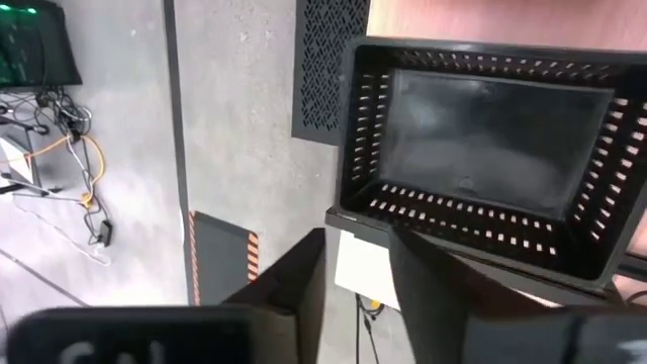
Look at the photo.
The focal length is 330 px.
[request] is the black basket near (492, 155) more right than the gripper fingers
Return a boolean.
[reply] true
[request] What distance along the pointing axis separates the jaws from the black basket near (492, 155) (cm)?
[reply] 12.6 cm more.
